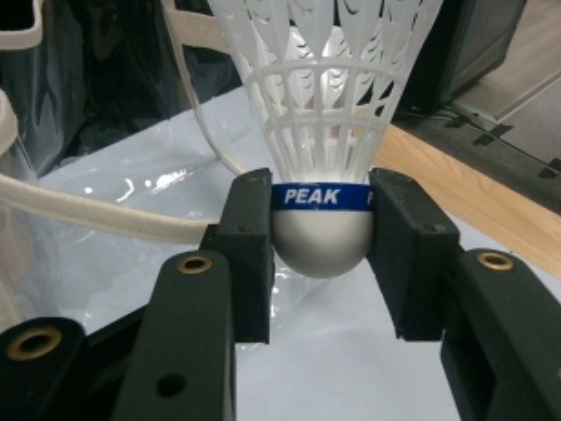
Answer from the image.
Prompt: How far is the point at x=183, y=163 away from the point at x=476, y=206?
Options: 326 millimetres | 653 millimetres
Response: 326 millimetres

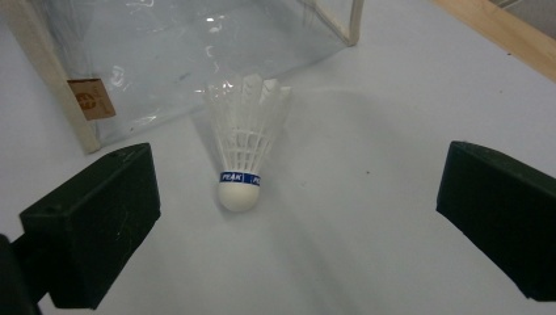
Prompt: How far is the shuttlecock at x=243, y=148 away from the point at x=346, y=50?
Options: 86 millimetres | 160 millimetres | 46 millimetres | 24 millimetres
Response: 160 millimetres

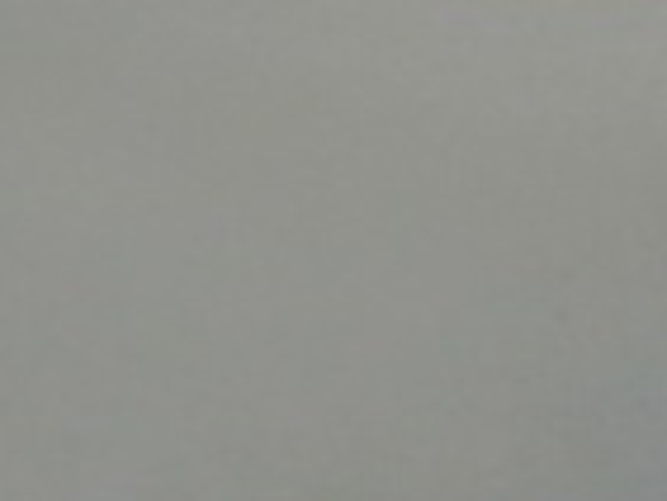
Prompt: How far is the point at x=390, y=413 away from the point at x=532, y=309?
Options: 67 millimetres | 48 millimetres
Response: 48 millimetres

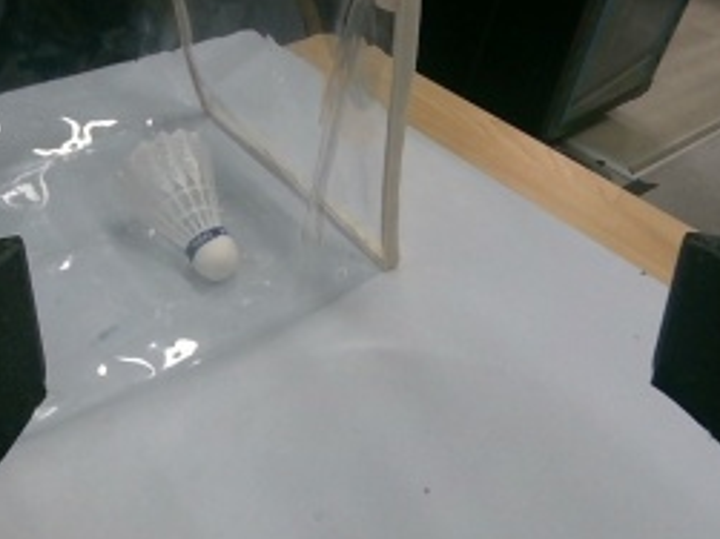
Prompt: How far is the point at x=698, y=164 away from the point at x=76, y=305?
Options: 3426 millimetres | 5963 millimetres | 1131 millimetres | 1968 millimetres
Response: 1968 millimetres

